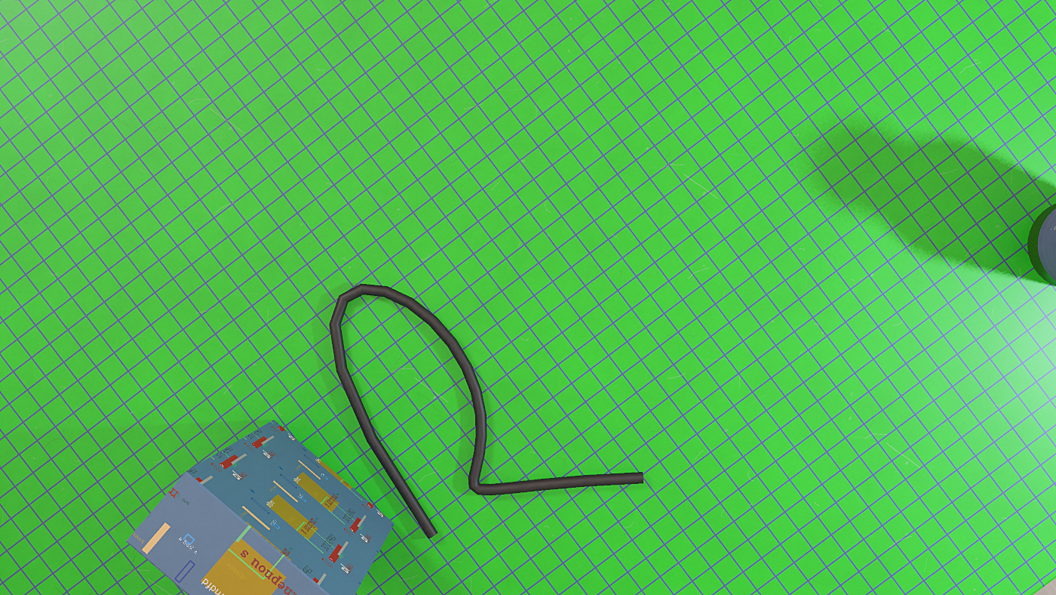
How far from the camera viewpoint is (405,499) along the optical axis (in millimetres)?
719

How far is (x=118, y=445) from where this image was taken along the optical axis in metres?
0.726

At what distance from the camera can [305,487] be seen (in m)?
0.655

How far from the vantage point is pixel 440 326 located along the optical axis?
2.350 feet

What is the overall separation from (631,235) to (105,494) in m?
0.327

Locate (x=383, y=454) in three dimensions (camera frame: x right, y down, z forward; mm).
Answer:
(-80, 87, 718)

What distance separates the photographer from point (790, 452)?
0.722 metres

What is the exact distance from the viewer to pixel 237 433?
2.378ft

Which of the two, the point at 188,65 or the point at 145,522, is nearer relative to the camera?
the point at 145,522

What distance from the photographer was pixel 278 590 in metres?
0.545

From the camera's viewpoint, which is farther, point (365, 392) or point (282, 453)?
point (365, 392)

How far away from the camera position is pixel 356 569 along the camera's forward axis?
1.974ft

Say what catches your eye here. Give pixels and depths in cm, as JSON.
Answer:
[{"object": "box", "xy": [263, 523], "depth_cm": 56.1}]

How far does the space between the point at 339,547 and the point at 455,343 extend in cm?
14.8

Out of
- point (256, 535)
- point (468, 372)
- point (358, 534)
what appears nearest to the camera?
point (256, 535)

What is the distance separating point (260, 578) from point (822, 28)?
419 mm

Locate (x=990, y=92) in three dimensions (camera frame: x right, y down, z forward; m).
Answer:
(0.255, -0.113, 0.716)

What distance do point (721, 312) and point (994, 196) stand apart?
16.4 centimetres
